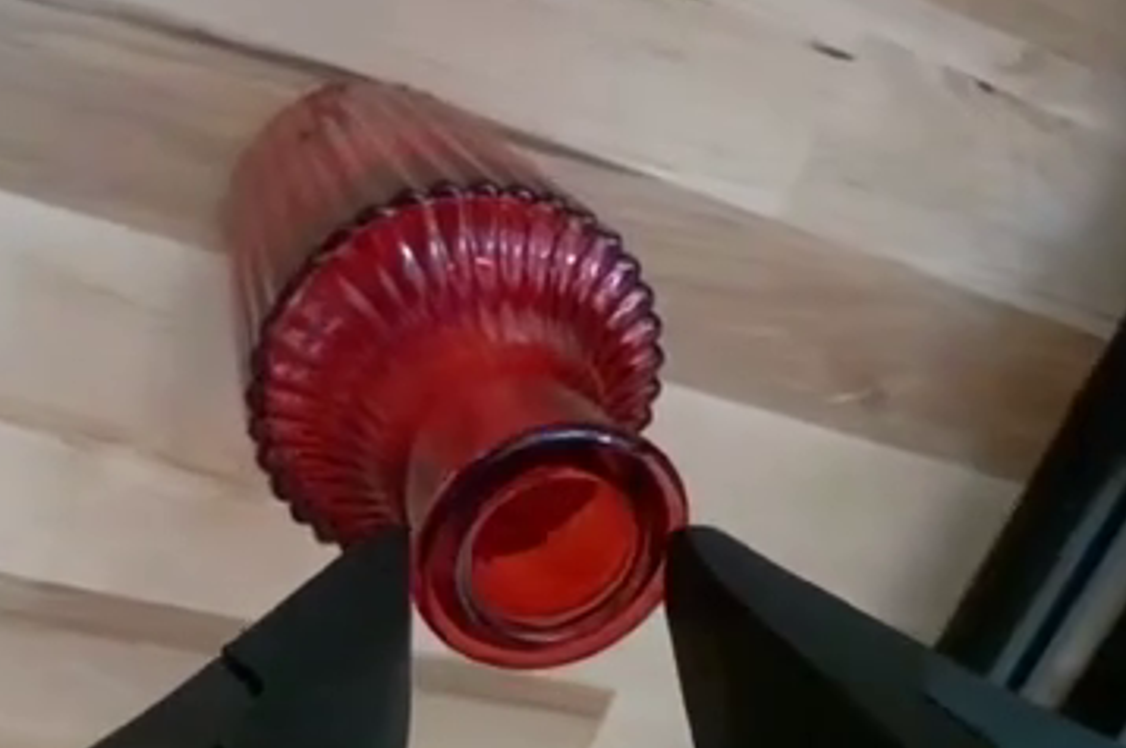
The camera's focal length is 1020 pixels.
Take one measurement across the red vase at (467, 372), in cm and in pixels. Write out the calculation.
True span ≈ 5.8 cm
Opposite edges: (248, 405), (659, 344)
Span in pixels = √((659 − 248)² + (405 − 344)²) = 416 px
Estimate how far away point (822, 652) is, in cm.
7.6
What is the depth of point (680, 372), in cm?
24.6
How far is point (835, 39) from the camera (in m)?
0.22
